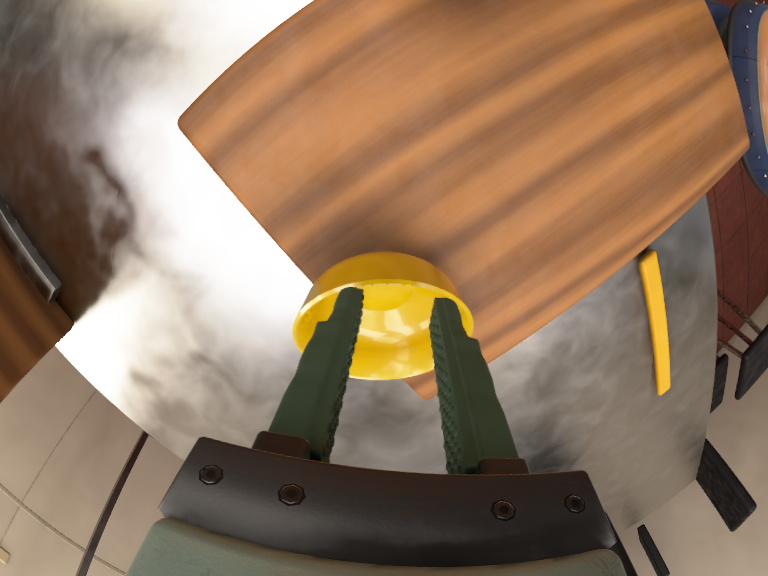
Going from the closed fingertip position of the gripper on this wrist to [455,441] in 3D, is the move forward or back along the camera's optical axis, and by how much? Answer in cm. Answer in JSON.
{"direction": "back", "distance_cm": 8.1}

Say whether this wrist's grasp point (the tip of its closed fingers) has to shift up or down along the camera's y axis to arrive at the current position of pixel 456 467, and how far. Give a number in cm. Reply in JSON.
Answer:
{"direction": "down", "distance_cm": 3.5}

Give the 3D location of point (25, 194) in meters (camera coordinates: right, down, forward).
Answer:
(-0.401, -0.104, 0.227)

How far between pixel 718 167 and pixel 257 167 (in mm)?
465

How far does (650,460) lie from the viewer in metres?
0.53

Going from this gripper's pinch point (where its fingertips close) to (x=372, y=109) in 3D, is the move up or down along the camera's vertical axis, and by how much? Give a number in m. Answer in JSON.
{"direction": "up", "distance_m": 0.132}

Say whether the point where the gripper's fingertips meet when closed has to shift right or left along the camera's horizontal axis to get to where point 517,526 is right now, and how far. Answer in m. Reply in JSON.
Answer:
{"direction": "right", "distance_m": 0.016}

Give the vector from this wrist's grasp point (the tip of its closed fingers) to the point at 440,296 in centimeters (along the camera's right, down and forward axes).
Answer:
(3.4, -0.4, 8.0)

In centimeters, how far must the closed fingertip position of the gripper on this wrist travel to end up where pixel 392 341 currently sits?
11.9

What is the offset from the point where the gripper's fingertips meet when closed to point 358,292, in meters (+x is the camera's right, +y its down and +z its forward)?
(-0.018, -0.008, -0.009)

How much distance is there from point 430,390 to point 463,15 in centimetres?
32.3

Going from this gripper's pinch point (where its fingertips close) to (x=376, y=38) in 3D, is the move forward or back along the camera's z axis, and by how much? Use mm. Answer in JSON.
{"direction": "forward", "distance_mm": 26}

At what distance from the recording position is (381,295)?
0.26 metres

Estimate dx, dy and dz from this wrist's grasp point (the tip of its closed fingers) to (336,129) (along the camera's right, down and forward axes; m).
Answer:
(-0.039, -0.119, 0.052)

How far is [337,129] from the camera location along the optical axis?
0.723 feet

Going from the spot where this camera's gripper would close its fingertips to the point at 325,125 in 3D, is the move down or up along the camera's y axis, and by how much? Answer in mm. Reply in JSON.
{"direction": "up", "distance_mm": 122}

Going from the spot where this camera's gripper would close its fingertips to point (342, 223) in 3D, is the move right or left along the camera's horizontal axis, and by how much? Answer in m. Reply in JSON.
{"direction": "left", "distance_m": 0.037}

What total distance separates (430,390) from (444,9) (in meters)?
0.33

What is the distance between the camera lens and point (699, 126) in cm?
22.1

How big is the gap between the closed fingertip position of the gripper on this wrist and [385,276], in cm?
2.4
